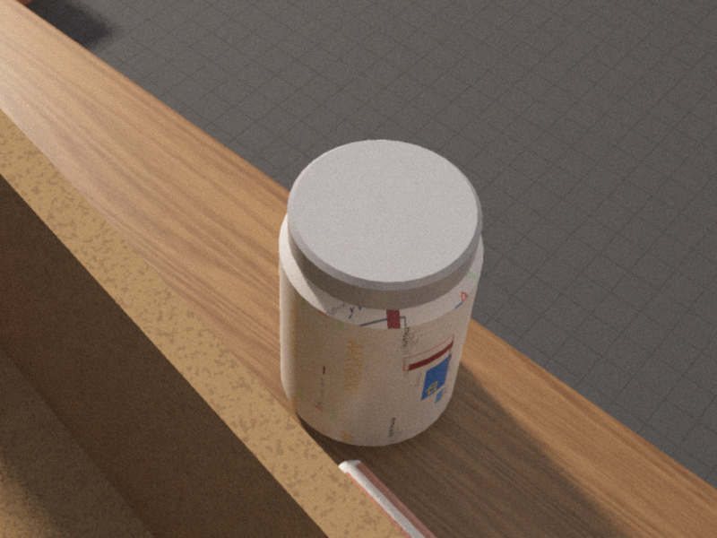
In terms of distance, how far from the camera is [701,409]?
47.51 inches

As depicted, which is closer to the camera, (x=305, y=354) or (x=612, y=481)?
(x=305, y=354)

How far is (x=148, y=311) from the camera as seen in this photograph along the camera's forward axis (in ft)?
0.876

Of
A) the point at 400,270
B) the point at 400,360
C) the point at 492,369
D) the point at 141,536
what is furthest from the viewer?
the point at 492,369

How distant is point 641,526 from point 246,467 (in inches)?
8.75

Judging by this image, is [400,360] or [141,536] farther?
[141,536]

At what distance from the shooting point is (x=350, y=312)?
36.4 centimetres

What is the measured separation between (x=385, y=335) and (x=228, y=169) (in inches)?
7.31

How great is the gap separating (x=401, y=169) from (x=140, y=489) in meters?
0.144

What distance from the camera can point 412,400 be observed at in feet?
1.340

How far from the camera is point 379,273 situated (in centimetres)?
35.3

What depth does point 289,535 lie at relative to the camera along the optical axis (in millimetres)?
258

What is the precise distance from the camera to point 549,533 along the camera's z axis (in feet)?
1.375

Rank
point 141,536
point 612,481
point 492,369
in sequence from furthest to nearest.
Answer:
point 492,369 > point 612,481 > point 141,536

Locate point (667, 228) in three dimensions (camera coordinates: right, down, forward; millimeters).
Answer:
(388, -51, 1363)

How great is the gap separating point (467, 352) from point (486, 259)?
0.860 meters

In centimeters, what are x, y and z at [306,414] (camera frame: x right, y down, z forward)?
(-2.0, 5.8, 43.0)

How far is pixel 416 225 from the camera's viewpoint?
1.200ft

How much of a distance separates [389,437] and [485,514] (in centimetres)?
4.8

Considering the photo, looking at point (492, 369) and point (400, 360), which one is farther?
point (492, 369)

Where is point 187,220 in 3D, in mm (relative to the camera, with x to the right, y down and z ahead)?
(-79, -23, 503)

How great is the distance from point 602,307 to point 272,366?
0.888 m

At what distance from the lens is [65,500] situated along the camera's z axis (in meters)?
0.414
